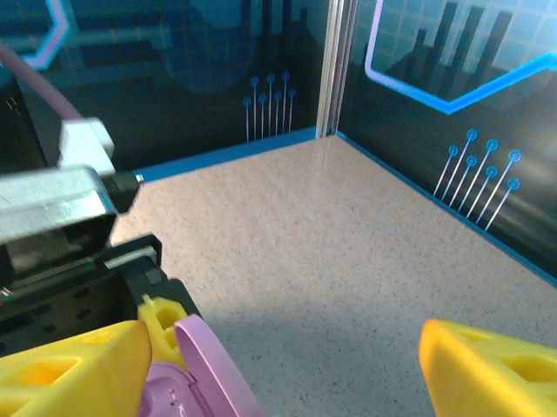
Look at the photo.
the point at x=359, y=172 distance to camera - 680 millimeters
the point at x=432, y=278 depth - 474 millimeters
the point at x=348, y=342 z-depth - 395 millimeters
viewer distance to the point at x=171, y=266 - 474 millimeters
